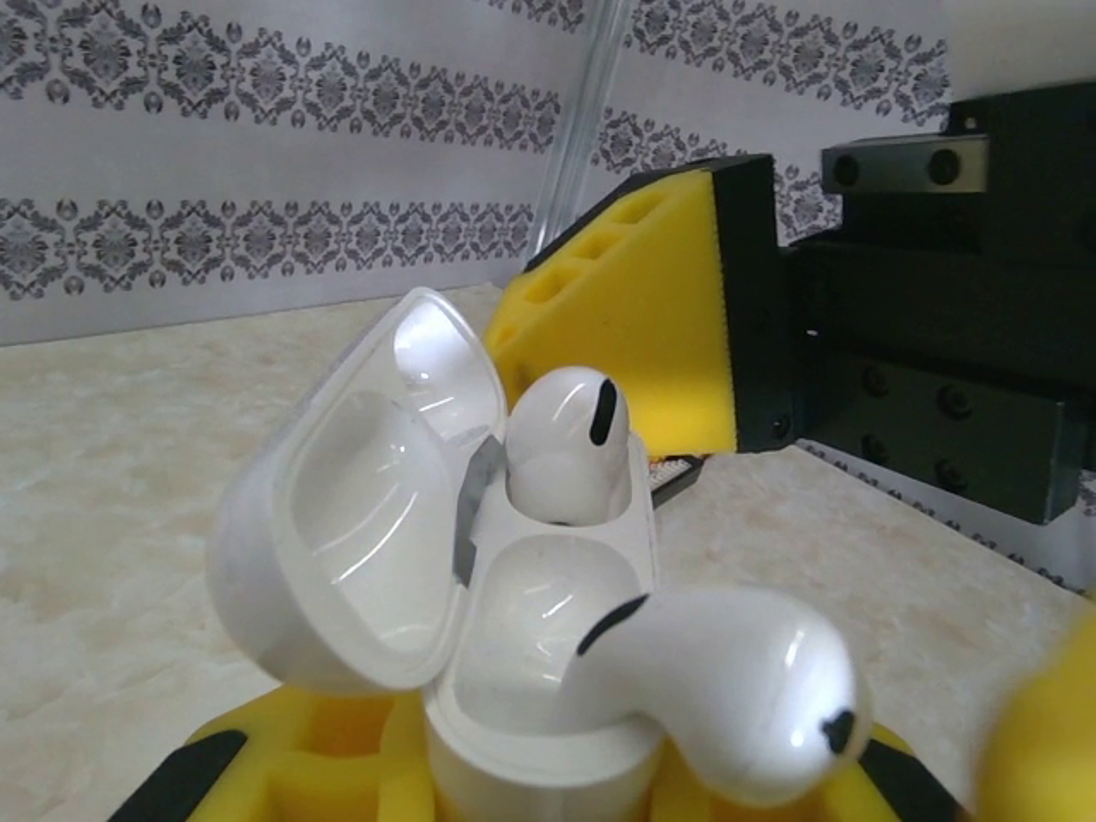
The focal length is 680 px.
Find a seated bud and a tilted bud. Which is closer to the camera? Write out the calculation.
Seated bud: pixel (562, 442), depth ≈ 7.9 cm
Tilted bud: pixel (738, 684), depth ≈ 4.6 cm
Compare the depths: 4.6 < 7.9
Closer to the camera: tilted bud
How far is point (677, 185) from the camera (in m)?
0.125
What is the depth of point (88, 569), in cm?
33.1
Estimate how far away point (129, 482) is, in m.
0.392
